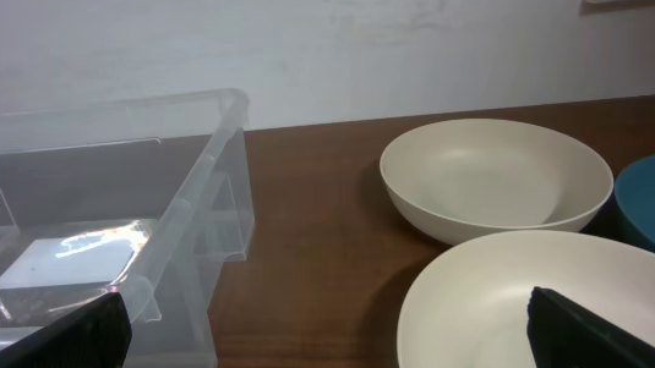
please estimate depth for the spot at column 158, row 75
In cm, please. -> 60.0
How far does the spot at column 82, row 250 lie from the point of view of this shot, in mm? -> 403
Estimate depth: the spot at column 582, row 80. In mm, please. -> 602
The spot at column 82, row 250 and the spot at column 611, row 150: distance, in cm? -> 60.8
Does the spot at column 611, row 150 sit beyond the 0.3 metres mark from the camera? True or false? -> true
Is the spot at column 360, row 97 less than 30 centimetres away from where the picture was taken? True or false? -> false
